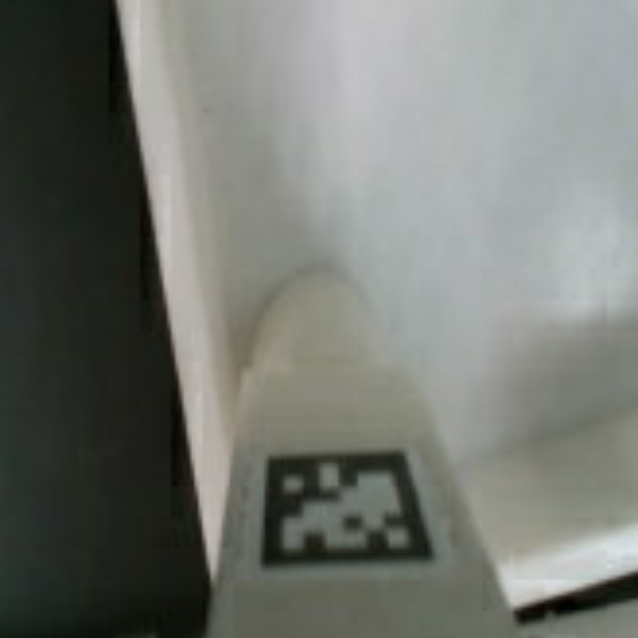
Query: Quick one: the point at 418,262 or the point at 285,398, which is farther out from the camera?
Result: point at 418,262
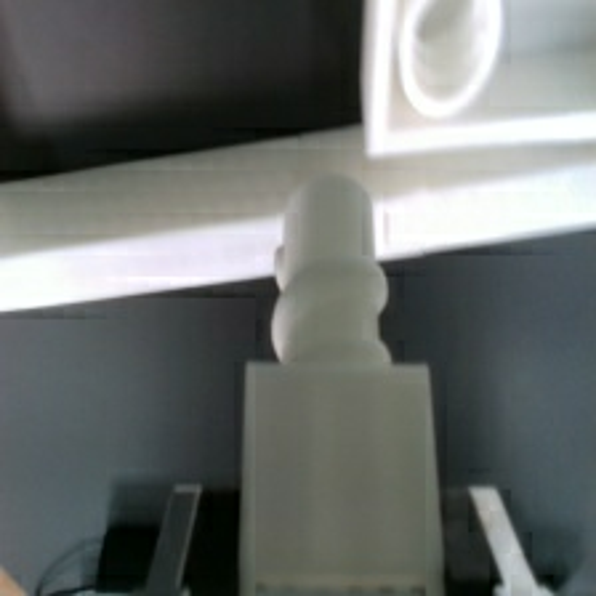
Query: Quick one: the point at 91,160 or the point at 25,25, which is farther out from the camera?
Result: point at 91,160
